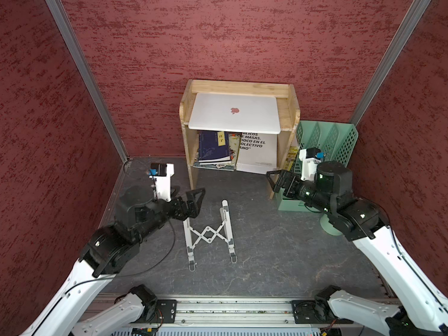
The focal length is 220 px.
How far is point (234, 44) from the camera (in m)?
0.807
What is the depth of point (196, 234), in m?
0.880
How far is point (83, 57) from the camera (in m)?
0.841
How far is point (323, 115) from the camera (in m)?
1.059
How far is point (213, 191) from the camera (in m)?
1.090
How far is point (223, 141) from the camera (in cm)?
95.0
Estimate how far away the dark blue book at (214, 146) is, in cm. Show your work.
Physical size ≈ 13.9 cm
Edges: (198, 146), (230, 146)
Apparent size = 230 − 198 = 32 px
Depth = focal length × physical size ÷ apparent size = 220 × 13.9 ÷ 32 = 95.6 cm
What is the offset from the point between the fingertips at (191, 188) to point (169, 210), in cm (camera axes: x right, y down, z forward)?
-4.0, 4.7, -9.9
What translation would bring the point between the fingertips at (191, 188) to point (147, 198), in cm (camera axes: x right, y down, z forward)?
-6.0, 1.1, -19.5
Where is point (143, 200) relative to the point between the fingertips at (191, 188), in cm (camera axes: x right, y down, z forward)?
-6.7, 1.3, -19.9
